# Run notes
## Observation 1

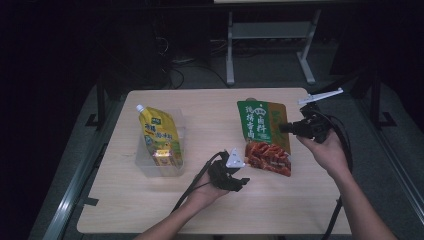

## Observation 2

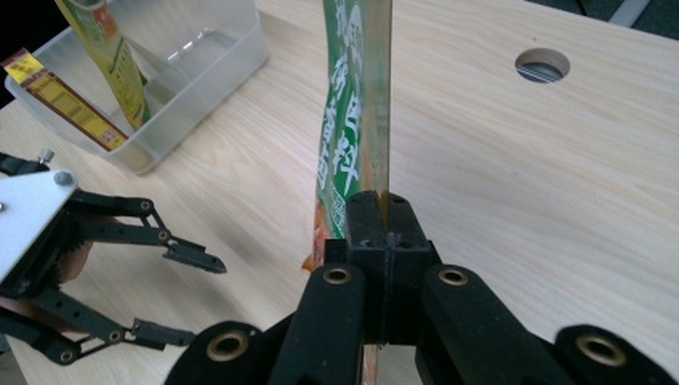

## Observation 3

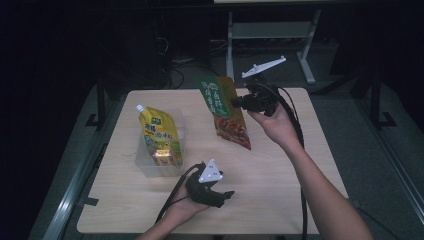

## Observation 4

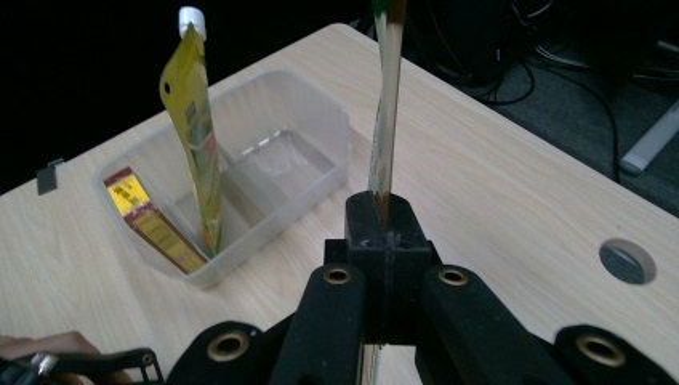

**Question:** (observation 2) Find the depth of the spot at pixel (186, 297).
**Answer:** About 294mm.

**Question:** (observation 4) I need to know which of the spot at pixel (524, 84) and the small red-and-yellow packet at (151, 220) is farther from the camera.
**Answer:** The spot at pixel (524, 84).

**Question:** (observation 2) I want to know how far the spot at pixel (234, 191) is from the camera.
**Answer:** About 338mm.

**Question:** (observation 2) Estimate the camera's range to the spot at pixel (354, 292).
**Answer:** About 67mm.

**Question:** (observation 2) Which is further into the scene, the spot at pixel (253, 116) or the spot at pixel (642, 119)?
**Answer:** The spot at pixel (253, 116).

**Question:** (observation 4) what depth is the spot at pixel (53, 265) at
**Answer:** About 385mm.

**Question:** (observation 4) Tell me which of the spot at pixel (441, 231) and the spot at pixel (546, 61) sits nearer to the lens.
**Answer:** The spot at pixel (441, 231).

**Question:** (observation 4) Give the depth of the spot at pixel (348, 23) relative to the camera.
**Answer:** About 1422mm.

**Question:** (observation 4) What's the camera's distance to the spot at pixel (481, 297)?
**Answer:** About 64mm.

